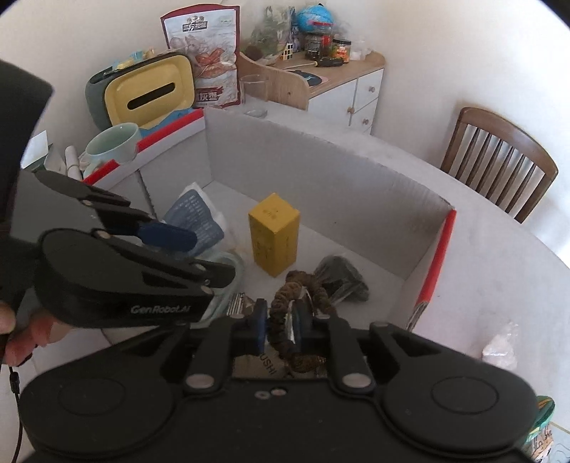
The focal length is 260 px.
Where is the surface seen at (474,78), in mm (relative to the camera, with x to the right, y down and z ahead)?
(691, -583, 609)

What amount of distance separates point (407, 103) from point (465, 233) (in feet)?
2.669

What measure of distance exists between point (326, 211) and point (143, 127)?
1.201 ft

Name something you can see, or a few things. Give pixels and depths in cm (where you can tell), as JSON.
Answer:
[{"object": "yellow carton", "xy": [274, 235], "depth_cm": 20.4}, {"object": "cluttered cabinet", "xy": [342, 86], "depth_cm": 59.5}, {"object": "dark packet", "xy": [342, 278], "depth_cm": 21.4}, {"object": "brown beaded bracelet", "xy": [281, 321]}, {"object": "drinking glass", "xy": [255, 93]}]

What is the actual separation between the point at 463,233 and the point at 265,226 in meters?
0.278

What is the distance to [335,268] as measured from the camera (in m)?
0.222

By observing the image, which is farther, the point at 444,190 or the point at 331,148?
the point at 444,190

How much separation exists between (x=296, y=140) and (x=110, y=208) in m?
0.167

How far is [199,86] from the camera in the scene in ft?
1.483

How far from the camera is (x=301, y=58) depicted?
0.717m

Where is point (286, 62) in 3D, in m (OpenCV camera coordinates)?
(0.022, -0.545, 0.670)

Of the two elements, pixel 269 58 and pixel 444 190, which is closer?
pixel 444 190

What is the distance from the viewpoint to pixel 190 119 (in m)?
0.259

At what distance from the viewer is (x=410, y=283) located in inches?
8.11

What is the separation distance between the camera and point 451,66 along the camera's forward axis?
63.6 cm

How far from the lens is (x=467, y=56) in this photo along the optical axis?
0.569m

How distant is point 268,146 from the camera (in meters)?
0.254

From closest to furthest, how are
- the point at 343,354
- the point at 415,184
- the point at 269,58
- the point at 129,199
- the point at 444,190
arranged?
the point at 343,354 → the point at 415,184 → the point at 129,199 → the point at 444,190 → the point at 269,58
